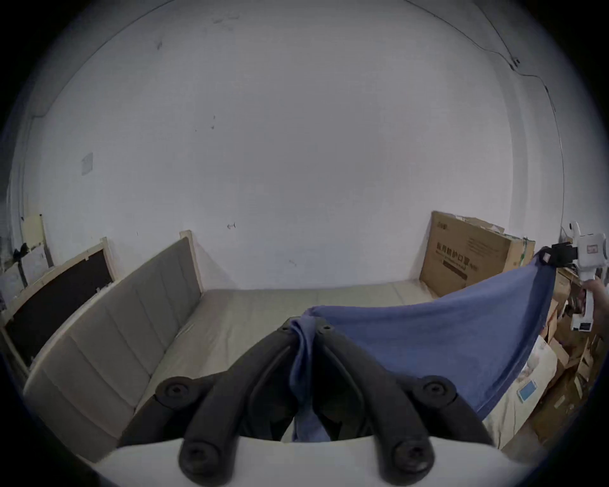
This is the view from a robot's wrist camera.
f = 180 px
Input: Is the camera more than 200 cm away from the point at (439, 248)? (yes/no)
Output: no
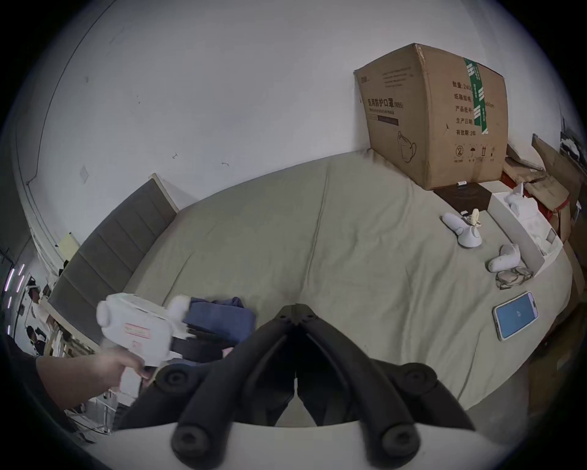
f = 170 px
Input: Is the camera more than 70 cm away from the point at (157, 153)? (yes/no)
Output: yes
